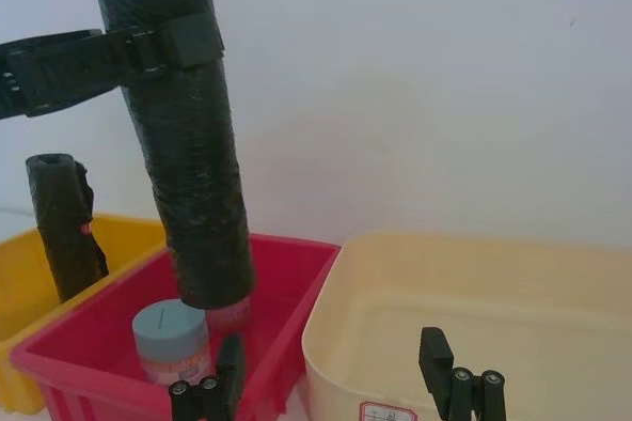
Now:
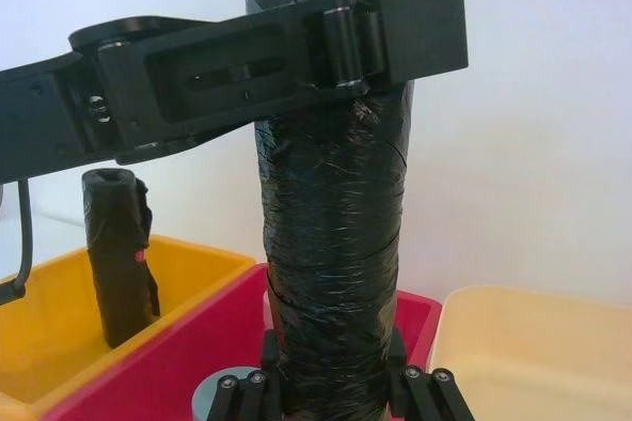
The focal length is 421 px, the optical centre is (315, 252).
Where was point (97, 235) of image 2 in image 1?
[45, 212]
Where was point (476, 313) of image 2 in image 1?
[374, 254]
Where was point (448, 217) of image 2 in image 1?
[351, 178]
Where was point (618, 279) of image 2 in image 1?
[485, 218]
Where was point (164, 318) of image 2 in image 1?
[111, 275]
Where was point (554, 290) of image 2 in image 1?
[440, 231]
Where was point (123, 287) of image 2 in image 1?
[73, 256]
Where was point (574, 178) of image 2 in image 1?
[444, 139]
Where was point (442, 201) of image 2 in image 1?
[345, 164]
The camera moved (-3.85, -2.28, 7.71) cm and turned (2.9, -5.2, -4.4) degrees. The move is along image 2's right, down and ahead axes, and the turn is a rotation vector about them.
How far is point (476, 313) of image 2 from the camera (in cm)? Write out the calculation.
In image 1: (374, 254)
Lens distortion: small
Without the rotation = (374, 254) rotated by (-2.9, 5.2, 4.4) degrees = (413, 282)
Disparity in x = 413 - 476 = -63 px
Pixels from centre = 413 - 315 = 98 px
Depth = (focal length * move right - pixels from centre * move ahead) / disparity = (421 * (-3.85) - 98 * 7.71) / (-63) = (-1620.85 - 755.58) / (-63) = -2376.43 / (-63) = 37.7 cm
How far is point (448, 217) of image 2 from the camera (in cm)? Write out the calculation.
In image 1: (351, 178)
Lens distortion: small
Without the rotation = (351, 178) rotated by (-2.9, 5.2, 4.4) degrees = (394, 203)
Disparity in x = 394 - 448 = -54 px
Pixels from centre = 394 - 315 = 79 px
Depth = (focal length * move right - pixels from centre * move ahead) / disparity = (421 * (-3.85) - 79 * 7.71) / (-54) = (-1620.85 - 609.09) / (-54) = -2229.94 / (-54) = 41.3 cm
